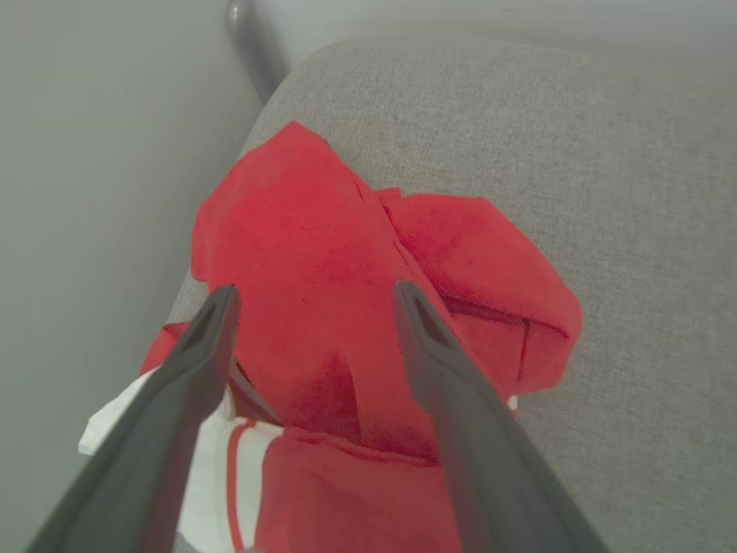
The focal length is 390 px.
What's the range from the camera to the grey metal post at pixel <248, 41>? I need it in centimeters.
Roughly 48.6 centimeters from the viewpoint.
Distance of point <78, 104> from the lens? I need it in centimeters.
Around 29.8 centimeters.
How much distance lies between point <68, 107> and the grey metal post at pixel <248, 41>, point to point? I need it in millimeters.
About 275 millimeters.
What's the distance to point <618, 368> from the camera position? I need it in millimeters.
The depth is 190 millimeters.
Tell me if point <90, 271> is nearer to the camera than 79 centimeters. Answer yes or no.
yes
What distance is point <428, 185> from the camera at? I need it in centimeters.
22.8 centimeters or so.
